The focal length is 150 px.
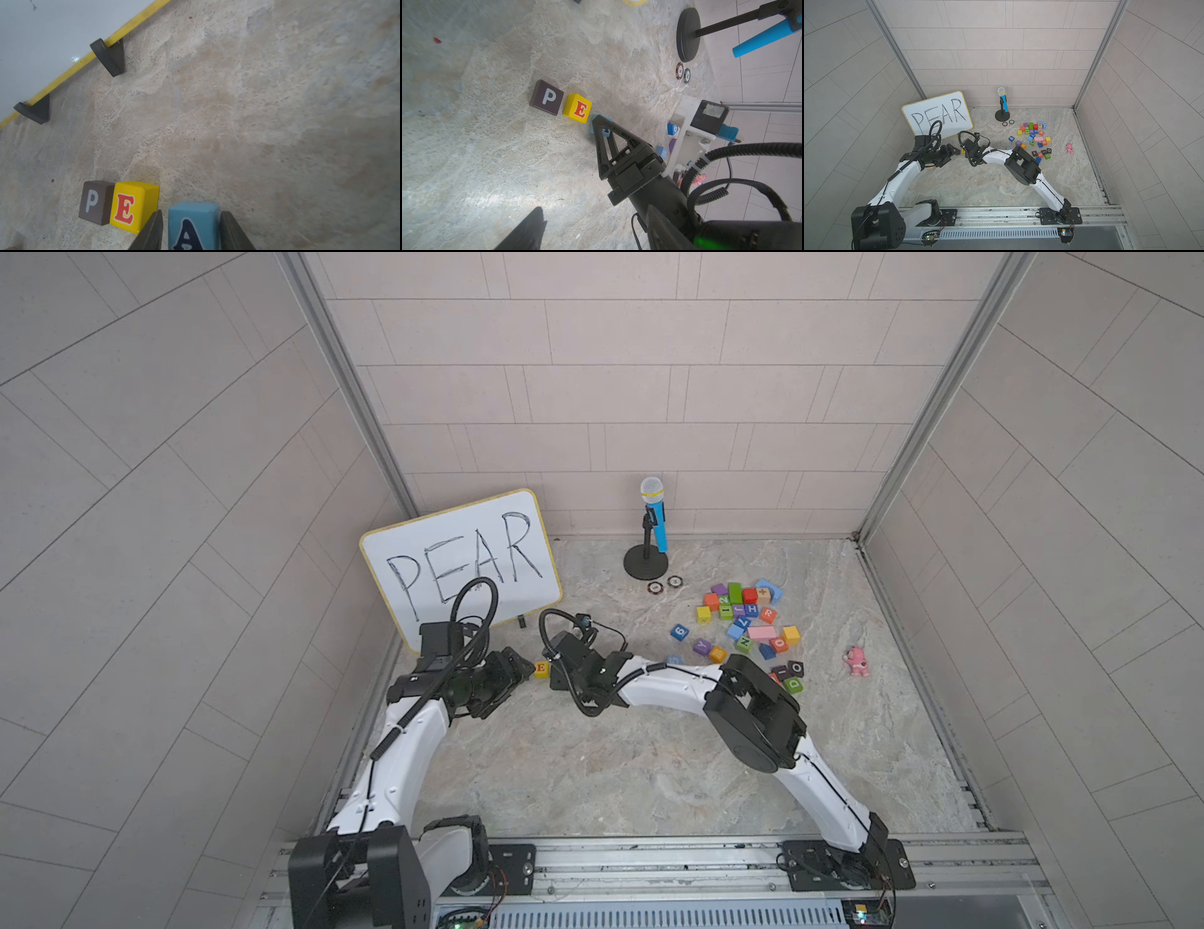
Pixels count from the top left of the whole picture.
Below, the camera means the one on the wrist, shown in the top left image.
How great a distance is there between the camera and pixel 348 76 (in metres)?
0.097

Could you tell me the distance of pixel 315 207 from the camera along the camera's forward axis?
0.087m

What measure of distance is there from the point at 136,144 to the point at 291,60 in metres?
0.141

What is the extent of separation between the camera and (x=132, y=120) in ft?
0.479

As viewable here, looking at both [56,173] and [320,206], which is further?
[56,173]

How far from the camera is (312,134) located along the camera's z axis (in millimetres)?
96

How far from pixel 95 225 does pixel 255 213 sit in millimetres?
149

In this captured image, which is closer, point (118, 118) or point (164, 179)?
point (164, 179)

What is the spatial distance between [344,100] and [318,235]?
7.4cm

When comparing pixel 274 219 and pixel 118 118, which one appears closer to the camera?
pixel 274 219

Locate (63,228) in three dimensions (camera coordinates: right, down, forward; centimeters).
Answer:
(-15.2, 10.7, 14.7)

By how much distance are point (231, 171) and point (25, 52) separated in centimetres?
22.4

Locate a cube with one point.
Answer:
[192,229]

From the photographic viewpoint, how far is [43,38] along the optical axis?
0.137m

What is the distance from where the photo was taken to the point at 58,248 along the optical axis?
0.143 meters

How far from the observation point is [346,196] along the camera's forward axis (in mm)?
84

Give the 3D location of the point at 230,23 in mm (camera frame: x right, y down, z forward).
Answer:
(25, -80, 132)

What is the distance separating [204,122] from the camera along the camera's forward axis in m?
0.120
